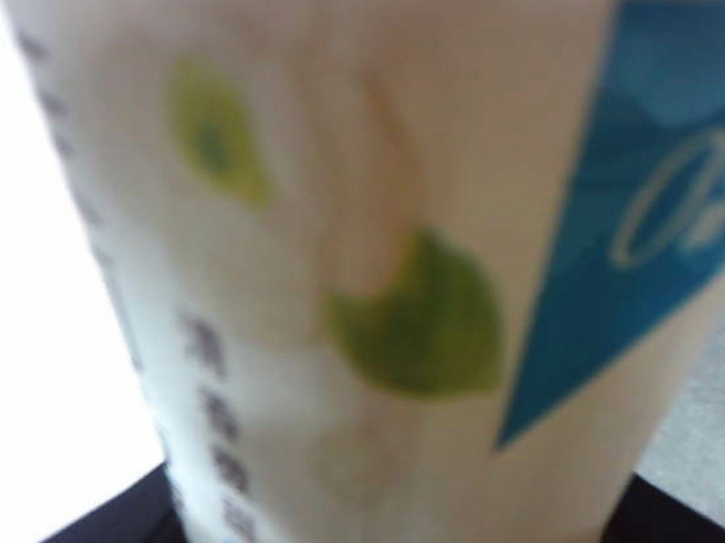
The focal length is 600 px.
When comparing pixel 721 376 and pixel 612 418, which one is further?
pixel 721 376

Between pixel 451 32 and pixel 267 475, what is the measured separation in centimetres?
4.4

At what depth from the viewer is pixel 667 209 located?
6.7 cm

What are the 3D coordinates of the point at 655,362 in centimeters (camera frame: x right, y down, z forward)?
(4.9, 1.5, 9.8)

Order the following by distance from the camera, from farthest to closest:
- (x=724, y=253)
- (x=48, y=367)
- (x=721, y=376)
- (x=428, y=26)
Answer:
(x=48, y=367) → (x=721, y=376) → (x=724, y=253) → (x=428, y=26)

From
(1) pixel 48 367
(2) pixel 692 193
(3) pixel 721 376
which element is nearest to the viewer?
(2) pixel 692 193

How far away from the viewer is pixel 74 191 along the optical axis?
64 millimetres

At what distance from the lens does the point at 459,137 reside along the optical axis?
0.05m

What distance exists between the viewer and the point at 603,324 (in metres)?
0.06

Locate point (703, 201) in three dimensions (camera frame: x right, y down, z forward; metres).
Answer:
(0.046, -0.009, 0.079)

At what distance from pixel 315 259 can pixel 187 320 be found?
1.4 cm

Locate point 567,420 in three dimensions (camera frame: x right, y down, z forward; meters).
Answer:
(0.021, 0.015, 0.061)

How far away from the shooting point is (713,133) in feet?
0.22

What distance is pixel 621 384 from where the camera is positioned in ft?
0.27

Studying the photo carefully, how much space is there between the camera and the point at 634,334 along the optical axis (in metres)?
0.08

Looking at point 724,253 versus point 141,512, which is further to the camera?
point 724,253

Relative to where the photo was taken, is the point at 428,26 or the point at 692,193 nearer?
the point at 428,26

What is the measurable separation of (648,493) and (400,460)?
1.86 inches

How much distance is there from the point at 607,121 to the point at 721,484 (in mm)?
315

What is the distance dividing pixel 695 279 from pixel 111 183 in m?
0.09

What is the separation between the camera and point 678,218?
7.3cm

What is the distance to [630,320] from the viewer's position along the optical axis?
0.233 ft

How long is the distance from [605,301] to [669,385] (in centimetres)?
10.2
